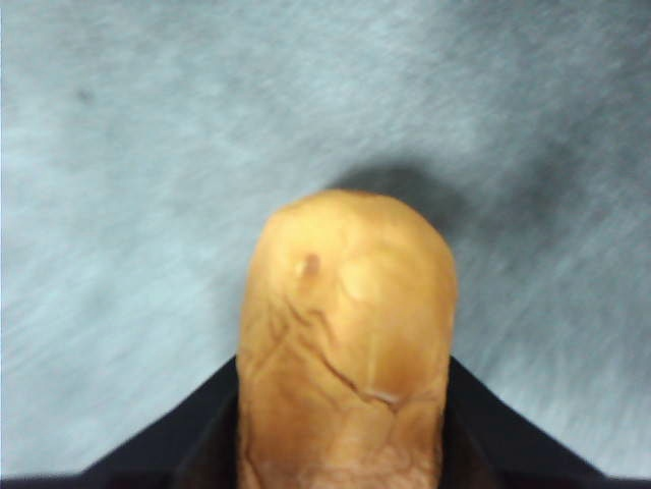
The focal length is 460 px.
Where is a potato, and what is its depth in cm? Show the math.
Position in the image: (351, 295)
Opposite edges: (240, 339), (451, 339)
Size in pixels = 451 - 240 = 211 px
Physical size ~ 4.1 cm
Depth = focal length * physical size / size in pixels = 460 * 4.1 / 211 = 8.9 cm
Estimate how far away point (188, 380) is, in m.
0.146
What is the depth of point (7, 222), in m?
0.148
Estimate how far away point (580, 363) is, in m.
0.124
